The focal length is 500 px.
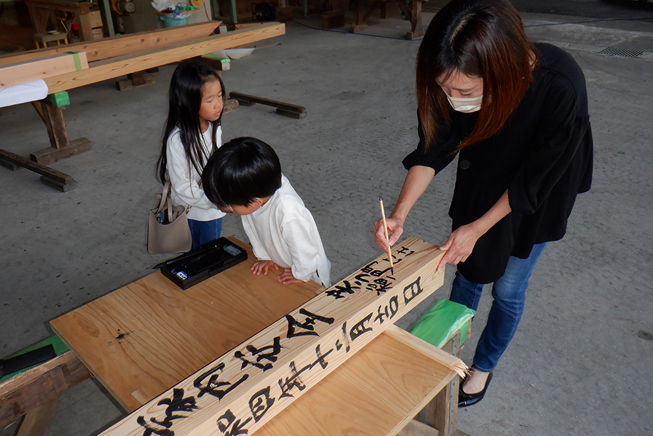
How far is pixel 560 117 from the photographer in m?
1.25

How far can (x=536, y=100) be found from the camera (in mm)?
1270

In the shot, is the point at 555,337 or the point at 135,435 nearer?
the point at 135,435

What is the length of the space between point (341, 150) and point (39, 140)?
8.94 feet

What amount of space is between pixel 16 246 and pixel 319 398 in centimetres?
264

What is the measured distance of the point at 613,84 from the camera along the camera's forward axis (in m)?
5.50

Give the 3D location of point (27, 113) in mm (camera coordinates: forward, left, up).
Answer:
(5188, 3109, 1079)

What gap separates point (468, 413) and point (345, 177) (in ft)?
7.12

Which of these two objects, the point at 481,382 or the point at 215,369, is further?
the point at 481,382

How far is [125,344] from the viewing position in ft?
4.29

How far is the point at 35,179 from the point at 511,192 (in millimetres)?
3701

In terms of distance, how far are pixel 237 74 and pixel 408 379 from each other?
5.70 m

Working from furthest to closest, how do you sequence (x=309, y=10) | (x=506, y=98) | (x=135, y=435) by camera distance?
(x=309, y=10) > (x=506, y=98) > (x=135, y=435)

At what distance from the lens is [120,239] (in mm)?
3061

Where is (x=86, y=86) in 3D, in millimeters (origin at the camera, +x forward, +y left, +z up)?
(5980, 2874, 1573)

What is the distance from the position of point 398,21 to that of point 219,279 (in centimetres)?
863

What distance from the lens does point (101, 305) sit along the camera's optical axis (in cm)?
145

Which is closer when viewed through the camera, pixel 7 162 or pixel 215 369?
pixel 215 369

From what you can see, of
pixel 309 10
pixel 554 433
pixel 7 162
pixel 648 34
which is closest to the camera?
pixel 554 433

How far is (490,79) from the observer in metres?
1.12

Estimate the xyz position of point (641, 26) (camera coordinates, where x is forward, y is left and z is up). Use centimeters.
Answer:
(816, -515, 312)

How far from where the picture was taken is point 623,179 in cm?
361

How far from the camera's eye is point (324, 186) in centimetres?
365
